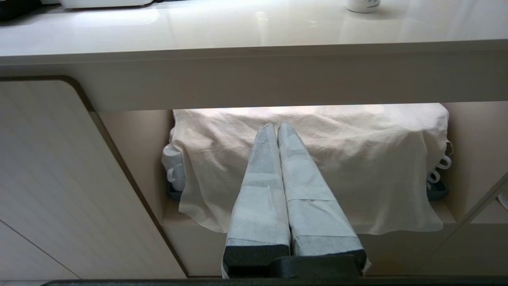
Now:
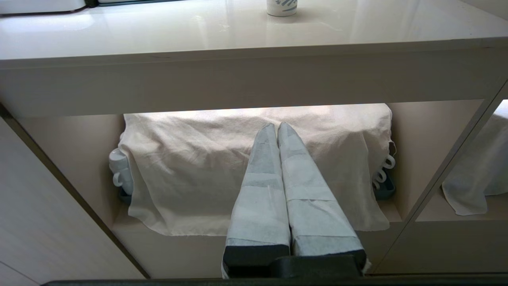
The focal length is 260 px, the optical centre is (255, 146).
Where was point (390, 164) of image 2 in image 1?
[446, 165]
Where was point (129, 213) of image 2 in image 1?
[179, 209]
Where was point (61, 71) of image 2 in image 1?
[154, 64]
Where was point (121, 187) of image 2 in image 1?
[171, 183]
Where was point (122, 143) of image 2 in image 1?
[175, 138]
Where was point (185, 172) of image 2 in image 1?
[238, 169]
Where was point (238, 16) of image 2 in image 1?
[319, 12]
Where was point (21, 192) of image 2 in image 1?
[85, 186]
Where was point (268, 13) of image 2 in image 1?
[349, 9]
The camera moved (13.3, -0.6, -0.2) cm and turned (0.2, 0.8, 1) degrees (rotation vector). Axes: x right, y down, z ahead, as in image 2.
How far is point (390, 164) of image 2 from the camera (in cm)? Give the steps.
In image 1: (446, 165)
Lens distortion: small
Without the rotation = (446, 165) rotated by (-0.2, -0.8, -1) degrees = (441, 162)
Shift in x = 441 − 390 = 51 px
Pixels from centre = 441 − 255 = 186 px
Depth = (focal length × move right − pixels from centre × move ahead) ÷ shift = (260 × 13.3 − 186 × (-0.2)) ÷ 51 = (3458 − (-37.2)) ÷ 51 = 3495.2 ÷ 51 = 68.5 cm
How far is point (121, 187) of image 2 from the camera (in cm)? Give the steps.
In image 1: (171, 183)
Lens distortion: small
Without the rotation = (171, 183) rotated by (-0.2, -0.8, -1) degrees = (168, 186)
Shift in x = 168 − 121 = 47 px
Pixels from centre = 168 − 255 = -87 px
Depth = (focal length × move right − pixels from centre × move ahead) ÷ shift = (260 × 13.3 − (-87) × (-0.2)) ÷ 47 = (3458 − 17.4) ÷ 47 = 3440.6 ÷ 47 = 73.2 cm
